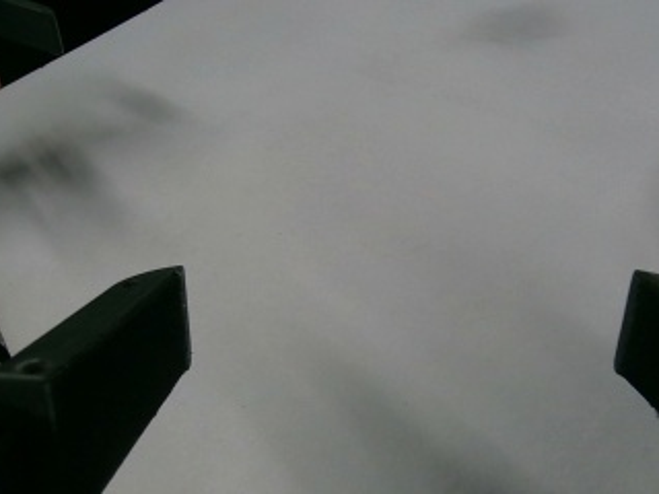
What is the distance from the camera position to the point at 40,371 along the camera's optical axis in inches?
2.34

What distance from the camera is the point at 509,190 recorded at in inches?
7.95

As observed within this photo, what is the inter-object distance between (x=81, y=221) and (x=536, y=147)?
0.893 feet

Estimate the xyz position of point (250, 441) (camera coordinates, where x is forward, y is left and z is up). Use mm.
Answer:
(167, 29, -72)

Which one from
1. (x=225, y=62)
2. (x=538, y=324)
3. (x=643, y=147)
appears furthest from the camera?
(x=225, y=62)

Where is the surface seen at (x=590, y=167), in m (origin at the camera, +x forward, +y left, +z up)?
(0.196, -0.118, 0.036)

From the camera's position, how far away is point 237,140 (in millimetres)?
297

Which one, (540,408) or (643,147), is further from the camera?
(643,147)

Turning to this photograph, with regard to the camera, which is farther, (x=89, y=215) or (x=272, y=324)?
(x=89, y=215)

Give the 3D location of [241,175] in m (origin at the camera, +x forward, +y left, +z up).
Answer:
(0.272, 0.052, 0.043)

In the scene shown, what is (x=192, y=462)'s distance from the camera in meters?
0.169

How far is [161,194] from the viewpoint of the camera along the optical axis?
0.284 meters

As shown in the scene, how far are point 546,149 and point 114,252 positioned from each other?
0.784 feet

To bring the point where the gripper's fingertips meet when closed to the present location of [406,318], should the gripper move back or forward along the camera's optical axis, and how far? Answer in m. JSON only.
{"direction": "forward", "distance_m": 0.067}

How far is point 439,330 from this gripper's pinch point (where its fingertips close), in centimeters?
7.0

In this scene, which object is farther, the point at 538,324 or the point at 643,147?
the point at 643,147

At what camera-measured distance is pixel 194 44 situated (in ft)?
1.390

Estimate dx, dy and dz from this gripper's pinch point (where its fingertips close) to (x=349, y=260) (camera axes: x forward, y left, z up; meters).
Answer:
(0.094, 0.006, 0.000)

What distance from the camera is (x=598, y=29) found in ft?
0.845

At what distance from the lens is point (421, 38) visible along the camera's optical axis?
311mm

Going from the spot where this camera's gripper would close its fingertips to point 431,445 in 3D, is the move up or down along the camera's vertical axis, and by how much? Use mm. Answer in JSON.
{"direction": "down", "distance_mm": 59}

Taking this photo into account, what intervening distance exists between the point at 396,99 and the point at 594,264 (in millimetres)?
156

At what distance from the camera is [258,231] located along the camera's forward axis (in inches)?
9.30

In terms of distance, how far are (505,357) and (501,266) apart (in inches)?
1.56

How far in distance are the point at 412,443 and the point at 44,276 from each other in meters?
0.231

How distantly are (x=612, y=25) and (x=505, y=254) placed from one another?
182mm

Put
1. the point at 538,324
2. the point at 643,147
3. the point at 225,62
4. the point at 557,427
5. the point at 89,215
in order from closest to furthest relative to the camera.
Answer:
the point at 557,427, the point at 538,324, the point at 643,147, the point at 89,215, the point at 225,62
